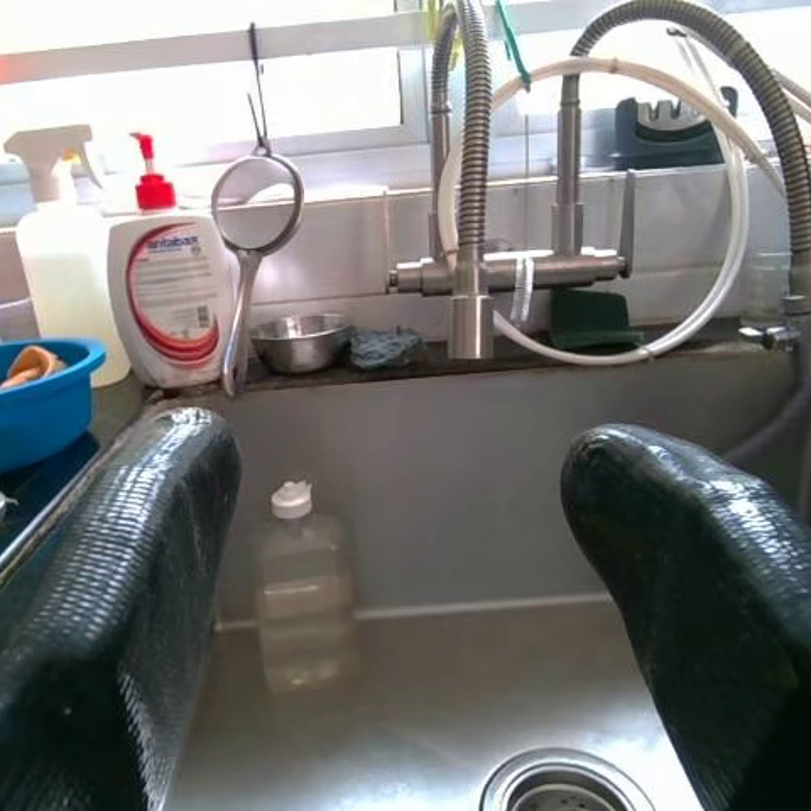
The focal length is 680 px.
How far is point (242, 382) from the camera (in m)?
0.531
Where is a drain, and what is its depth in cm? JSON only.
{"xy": [544, 778], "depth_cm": 43.9}
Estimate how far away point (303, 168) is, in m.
0.612
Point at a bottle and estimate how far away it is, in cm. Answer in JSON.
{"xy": [59, 235], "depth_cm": 51.2}
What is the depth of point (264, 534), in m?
0.497
